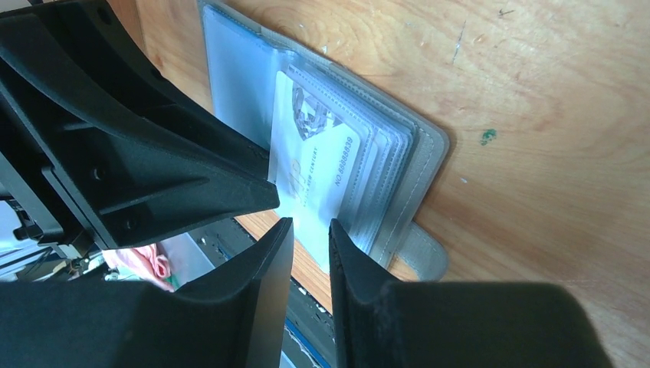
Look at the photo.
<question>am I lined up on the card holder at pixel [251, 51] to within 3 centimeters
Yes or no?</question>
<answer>no</answer>
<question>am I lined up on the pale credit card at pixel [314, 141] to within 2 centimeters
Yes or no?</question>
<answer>no</answer>
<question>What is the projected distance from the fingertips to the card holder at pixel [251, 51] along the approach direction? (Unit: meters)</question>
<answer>0.07</answer>
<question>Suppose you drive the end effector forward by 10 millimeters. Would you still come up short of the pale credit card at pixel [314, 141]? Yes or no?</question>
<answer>yes</answer>
